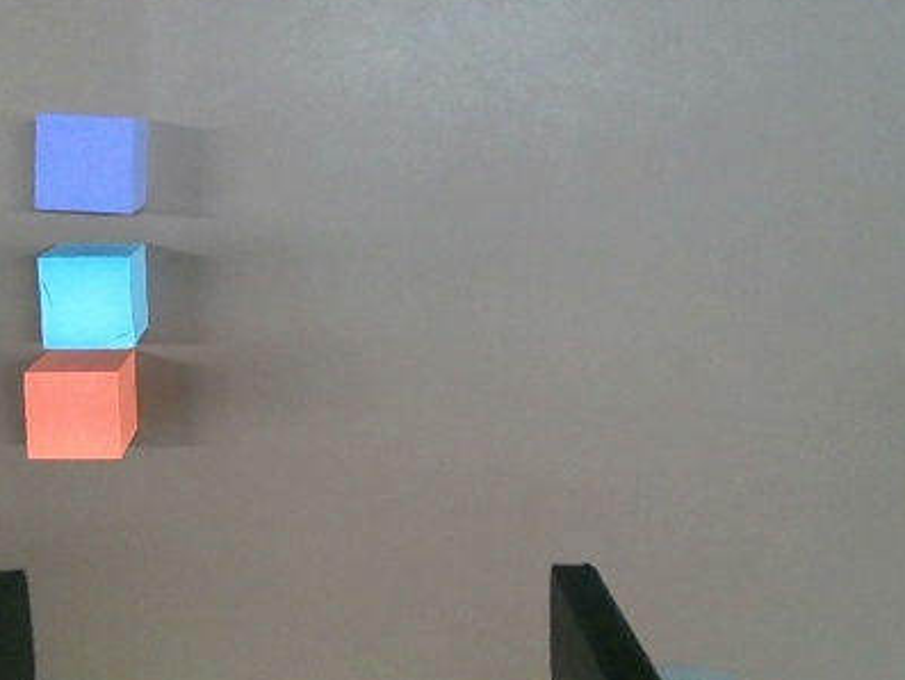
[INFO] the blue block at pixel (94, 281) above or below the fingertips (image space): above
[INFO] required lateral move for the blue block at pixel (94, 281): left
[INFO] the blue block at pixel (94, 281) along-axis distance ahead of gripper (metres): 0.40
